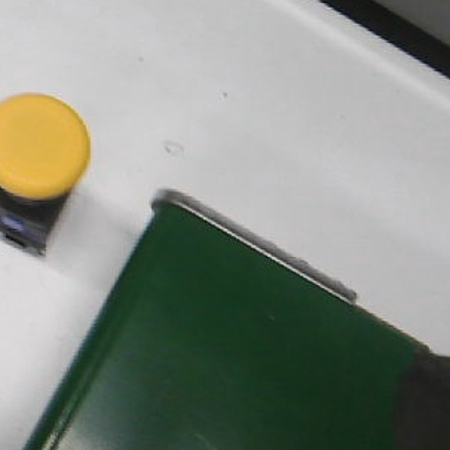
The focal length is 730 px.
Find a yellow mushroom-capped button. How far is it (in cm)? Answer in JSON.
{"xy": [36, 141], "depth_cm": 25.0}
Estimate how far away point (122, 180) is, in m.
0.331
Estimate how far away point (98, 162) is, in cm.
33.1
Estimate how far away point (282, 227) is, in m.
0.340
